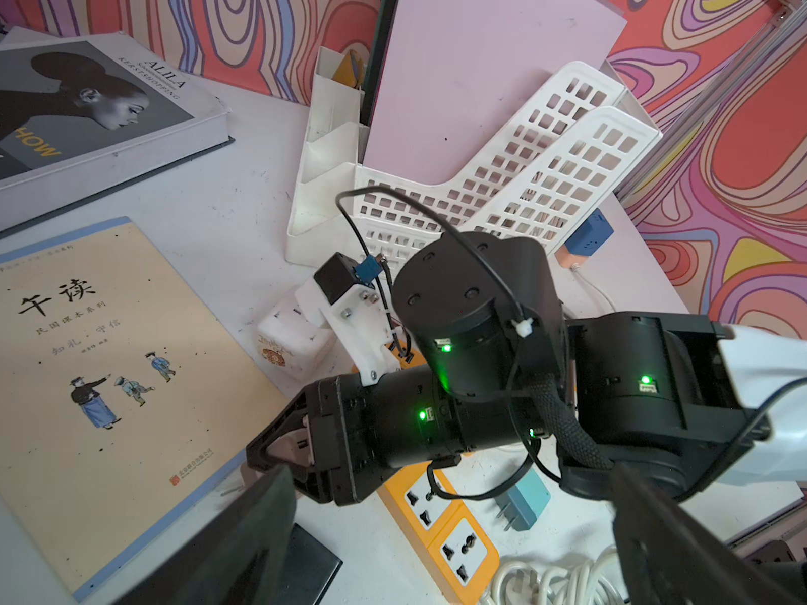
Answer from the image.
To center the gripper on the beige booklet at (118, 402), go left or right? The beige booklet at (118, 402)? left.
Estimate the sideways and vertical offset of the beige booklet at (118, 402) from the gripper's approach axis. It's 10.4 inches to the left and 4.1 inches down in the gripper's frame.
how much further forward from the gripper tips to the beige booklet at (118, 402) 5.6 inches ahead.
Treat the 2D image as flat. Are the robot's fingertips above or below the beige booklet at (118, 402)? In the 2D image, the robot's fingertips are below the beige booklet at (118, 402).
